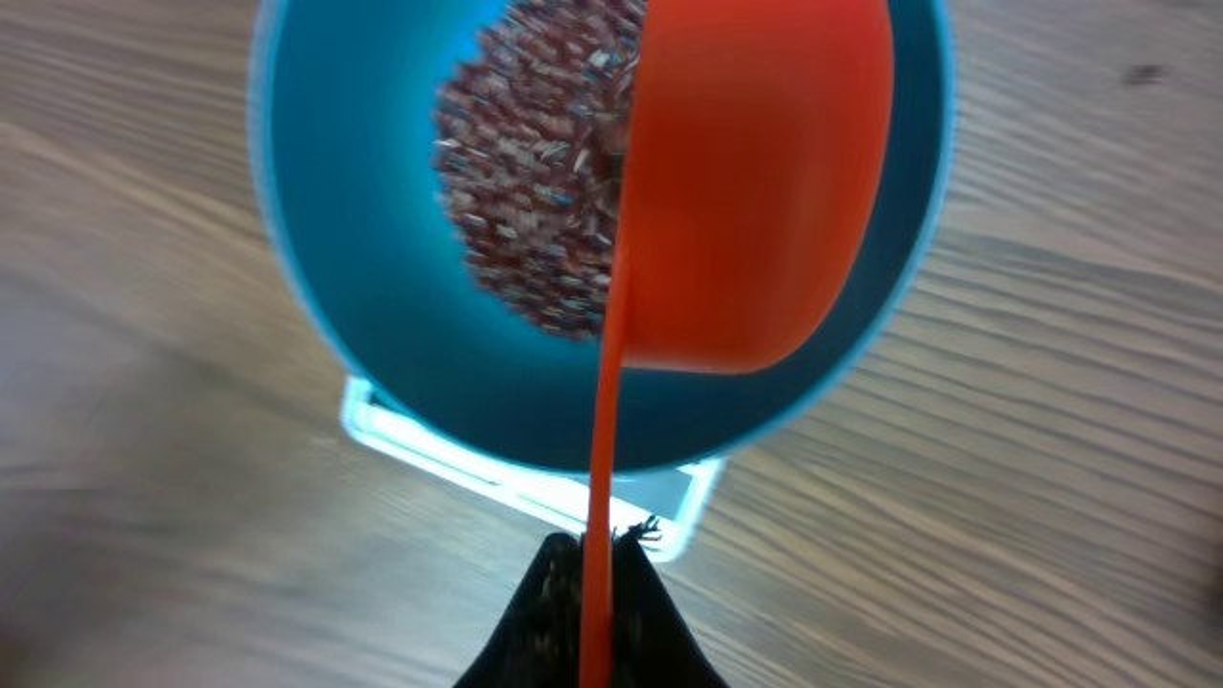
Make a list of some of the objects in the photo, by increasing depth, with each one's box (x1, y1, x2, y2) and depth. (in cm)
blue bowl: [248, 0, 954, 472], 17.8 cm
reddish brown beans: [434, 0, 644, 340], 20.1 cm
white kitchen scale: [340, 378, 724, 562], 24.5 cm

